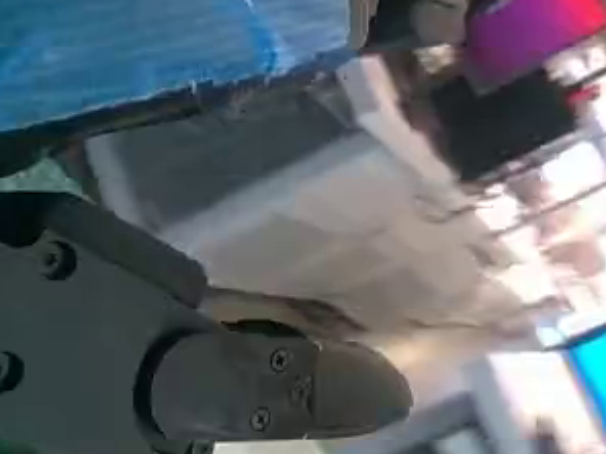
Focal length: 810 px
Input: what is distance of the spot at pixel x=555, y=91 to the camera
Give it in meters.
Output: Roughly 2.081 meters.
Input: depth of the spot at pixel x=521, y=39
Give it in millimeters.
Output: Maybe 2063 millimeters.
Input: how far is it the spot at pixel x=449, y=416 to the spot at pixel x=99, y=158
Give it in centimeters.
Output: Roughly 118.9 centimeters in a straight line.
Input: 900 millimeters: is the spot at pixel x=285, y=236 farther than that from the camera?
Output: yes
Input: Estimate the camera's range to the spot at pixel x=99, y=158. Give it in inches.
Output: Approximately 83.6 inches.
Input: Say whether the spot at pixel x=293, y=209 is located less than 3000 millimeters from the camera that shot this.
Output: yes
